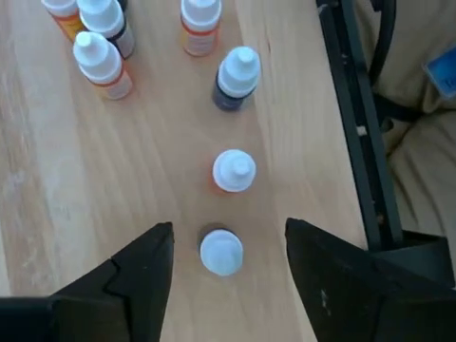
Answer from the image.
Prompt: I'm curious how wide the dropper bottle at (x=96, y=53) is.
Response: approx. 17 mm

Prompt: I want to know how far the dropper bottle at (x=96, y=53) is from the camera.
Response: approx. 120 mm

